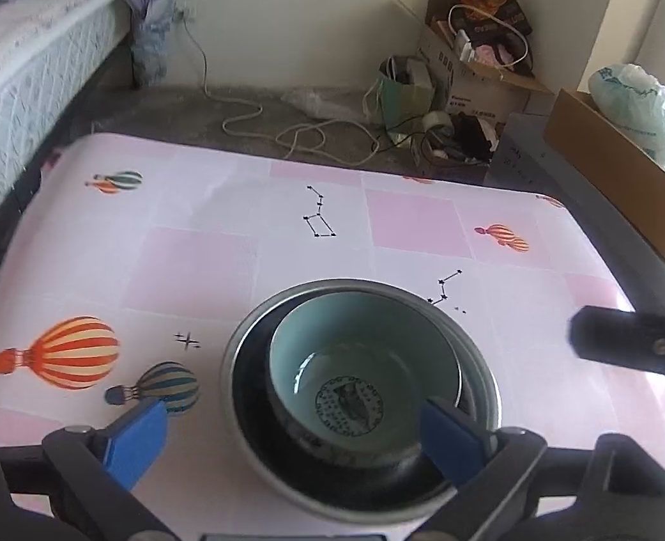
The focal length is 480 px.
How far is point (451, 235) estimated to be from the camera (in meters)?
0.469

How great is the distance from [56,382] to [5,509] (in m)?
0.261

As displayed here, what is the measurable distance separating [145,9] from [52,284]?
3.764 feet

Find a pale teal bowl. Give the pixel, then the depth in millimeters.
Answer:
(356, 368), 312 millimeters

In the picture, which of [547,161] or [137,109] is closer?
[547,161]

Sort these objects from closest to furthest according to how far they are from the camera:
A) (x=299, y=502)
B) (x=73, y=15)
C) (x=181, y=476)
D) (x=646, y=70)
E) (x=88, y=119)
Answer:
(x=299, y=502)
(x=181, y=476)
(x=73, y=15)
(x=646, y=70)
(x=88, y=119)

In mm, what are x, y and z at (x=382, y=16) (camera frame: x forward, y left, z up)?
(1562, -196, 923)

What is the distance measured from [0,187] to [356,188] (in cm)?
62.7

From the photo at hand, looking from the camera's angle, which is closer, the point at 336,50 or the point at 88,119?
the point at 88,119

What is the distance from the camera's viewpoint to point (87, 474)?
0.072 meters

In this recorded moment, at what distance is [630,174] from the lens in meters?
0.710

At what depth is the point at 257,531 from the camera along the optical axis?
0.240 metres

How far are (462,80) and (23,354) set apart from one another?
142.3 centimetres

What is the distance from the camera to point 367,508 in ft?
0.724

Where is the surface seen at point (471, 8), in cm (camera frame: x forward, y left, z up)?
(135.1, -46.8, 85.7)

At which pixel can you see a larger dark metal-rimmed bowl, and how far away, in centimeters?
[253,420], 24.5 centimeters

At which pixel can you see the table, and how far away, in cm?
[193,266], 37.8 cm

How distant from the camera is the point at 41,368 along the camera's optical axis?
0.915 feet

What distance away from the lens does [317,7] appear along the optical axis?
152.1 cm

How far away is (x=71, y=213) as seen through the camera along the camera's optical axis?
0.391m
